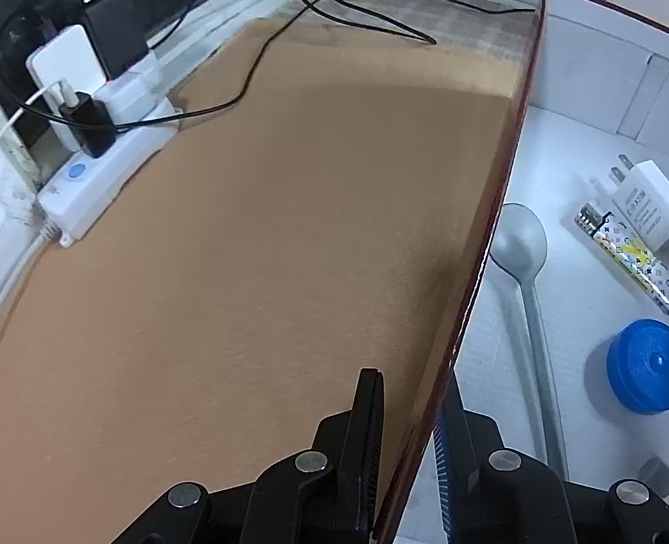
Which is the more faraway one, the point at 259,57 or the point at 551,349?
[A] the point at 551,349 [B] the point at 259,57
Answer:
[B]
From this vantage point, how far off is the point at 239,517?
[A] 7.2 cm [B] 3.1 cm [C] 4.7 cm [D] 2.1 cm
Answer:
[A]
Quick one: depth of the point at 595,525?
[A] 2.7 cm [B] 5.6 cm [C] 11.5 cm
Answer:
[B]
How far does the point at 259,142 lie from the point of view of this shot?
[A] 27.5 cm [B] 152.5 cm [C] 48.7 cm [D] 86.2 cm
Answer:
[A]
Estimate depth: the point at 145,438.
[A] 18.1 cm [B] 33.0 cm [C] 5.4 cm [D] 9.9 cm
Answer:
[A]
